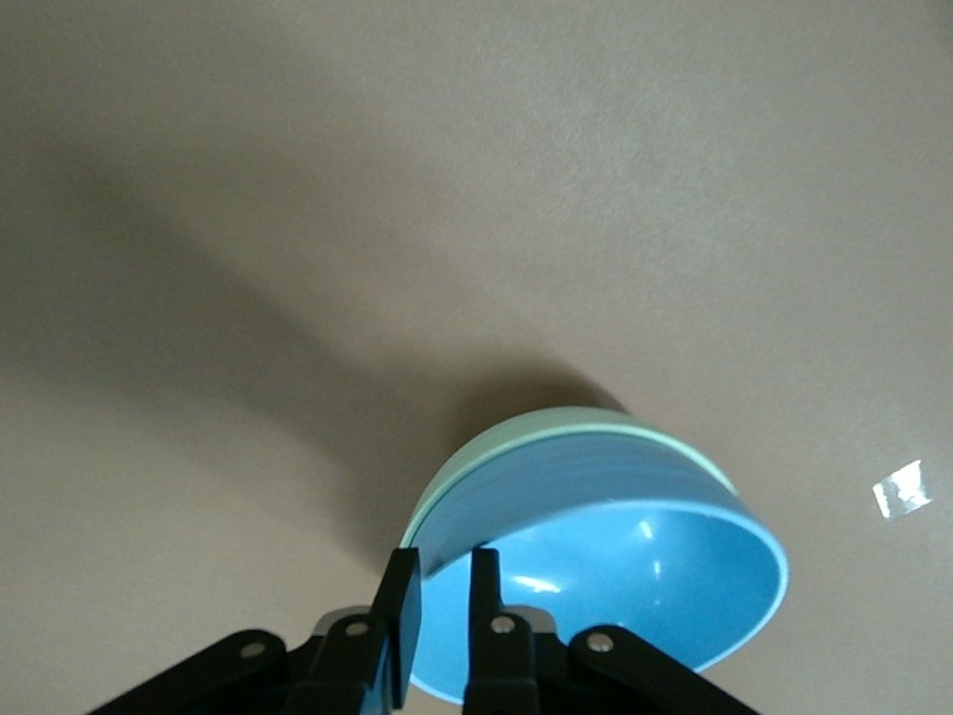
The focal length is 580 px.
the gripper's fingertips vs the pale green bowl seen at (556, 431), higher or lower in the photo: Lower.
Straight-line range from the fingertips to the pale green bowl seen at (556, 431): 6 centimetres.
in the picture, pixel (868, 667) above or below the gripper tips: Below.
